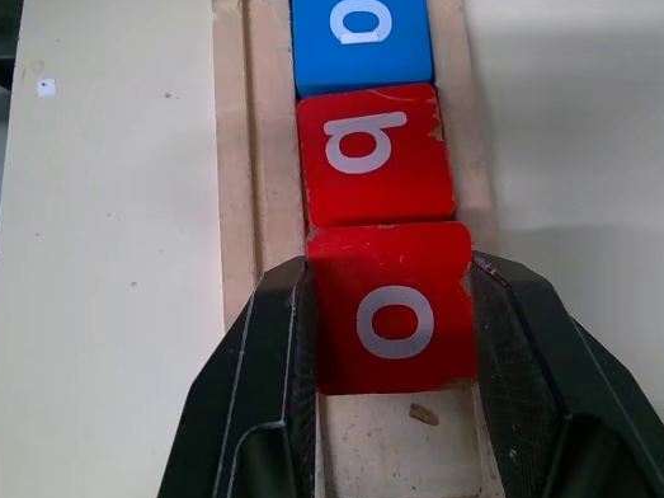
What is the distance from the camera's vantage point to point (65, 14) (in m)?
0.134

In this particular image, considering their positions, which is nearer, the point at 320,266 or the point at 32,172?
the point at 320,266

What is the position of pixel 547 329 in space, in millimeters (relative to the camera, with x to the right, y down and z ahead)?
(30, 11, 68)

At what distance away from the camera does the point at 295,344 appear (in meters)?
0.069

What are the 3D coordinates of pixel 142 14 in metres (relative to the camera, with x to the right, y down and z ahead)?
(-0.050, -0.062, 0.132)

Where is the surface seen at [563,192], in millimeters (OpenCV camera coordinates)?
(56, -14, 120)

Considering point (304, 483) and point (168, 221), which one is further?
point (168, 221)

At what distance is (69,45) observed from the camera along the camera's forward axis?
132 millimetres

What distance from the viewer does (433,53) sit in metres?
0.120

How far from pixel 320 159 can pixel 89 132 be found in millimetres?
62

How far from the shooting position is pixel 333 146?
0.366ft

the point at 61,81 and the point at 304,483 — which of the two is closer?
the point at 304,483

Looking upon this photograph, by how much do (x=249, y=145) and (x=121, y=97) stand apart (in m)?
0.038

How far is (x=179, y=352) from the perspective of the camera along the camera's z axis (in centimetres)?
11.7

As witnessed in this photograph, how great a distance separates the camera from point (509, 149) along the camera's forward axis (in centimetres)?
12.2

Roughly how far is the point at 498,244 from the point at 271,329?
0.219ft

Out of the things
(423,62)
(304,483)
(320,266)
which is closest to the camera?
(304,483)

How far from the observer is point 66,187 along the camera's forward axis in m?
0.125

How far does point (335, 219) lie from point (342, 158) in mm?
14

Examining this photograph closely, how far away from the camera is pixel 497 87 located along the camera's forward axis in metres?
0.125

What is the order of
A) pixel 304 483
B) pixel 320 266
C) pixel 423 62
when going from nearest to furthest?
pixel 304 483 → pixel 320 266 → pixel 423 62

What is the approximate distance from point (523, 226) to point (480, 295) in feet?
0.127

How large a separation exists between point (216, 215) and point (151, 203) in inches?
0.65
